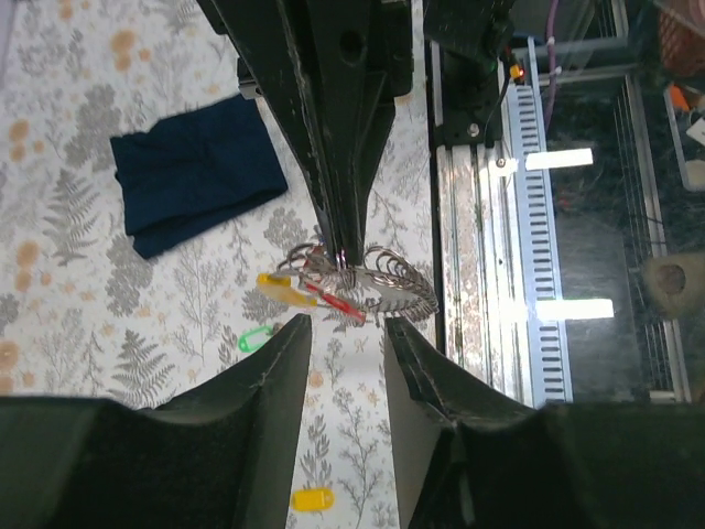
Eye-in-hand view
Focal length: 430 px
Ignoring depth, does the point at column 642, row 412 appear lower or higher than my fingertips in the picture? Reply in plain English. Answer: The point at column 642, row 412 is lower in the picture.
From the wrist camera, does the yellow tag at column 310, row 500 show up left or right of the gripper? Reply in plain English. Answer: That's left.
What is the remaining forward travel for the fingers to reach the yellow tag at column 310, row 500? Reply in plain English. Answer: 2.4 cm.
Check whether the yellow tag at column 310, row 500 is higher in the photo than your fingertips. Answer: No.
